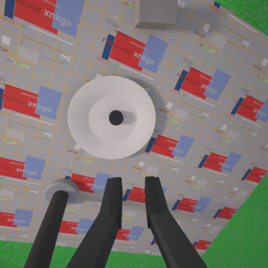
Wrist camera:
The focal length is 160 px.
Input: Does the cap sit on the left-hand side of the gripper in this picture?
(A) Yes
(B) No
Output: (A)
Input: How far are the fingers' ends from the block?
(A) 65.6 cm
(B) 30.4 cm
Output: (B)
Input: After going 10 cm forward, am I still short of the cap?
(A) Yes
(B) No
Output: (A)
